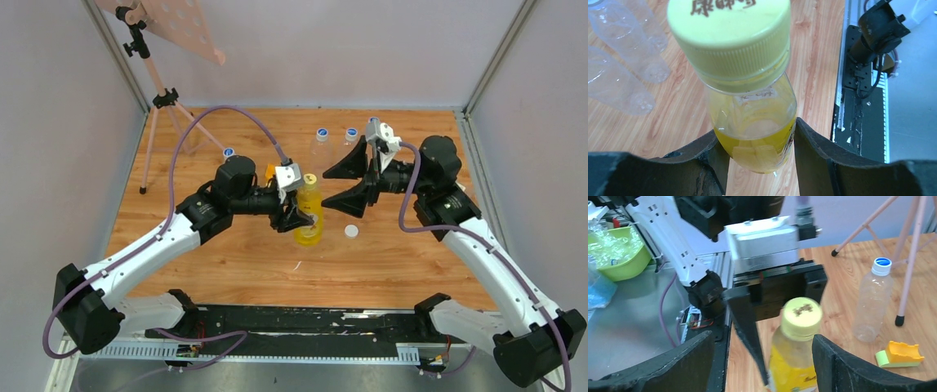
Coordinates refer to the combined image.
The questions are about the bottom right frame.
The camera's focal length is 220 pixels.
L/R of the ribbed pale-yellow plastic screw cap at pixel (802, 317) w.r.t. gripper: Right.
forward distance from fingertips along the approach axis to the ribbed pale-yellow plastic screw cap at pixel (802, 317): 18 millimetres.
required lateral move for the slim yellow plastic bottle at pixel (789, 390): Right.
